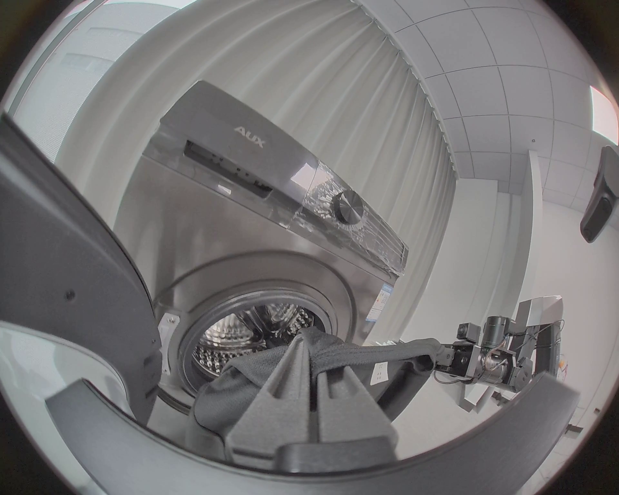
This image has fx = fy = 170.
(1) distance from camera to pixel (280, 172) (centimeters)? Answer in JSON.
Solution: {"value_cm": 20.4}
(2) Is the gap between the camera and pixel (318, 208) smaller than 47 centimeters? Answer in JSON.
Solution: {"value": true}
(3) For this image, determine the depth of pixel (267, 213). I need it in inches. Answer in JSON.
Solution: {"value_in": 8.5}
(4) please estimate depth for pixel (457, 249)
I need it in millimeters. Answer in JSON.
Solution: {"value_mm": 1850}
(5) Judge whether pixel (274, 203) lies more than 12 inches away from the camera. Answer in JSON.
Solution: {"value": false}
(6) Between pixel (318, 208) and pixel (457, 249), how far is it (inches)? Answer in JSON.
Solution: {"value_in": 102.6}
